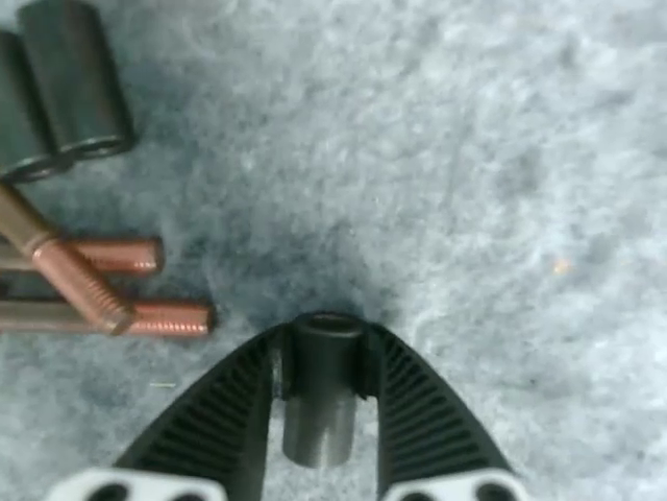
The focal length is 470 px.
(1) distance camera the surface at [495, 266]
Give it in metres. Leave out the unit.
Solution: 0.110
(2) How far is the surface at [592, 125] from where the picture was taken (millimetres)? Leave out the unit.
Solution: 102
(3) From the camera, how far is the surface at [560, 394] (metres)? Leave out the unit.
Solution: 0.113
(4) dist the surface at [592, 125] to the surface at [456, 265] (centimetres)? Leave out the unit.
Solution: 4.2
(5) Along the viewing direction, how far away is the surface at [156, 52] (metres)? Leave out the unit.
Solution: 0.115
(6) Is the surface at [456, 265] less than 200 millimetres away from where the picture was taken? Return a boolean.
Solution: True
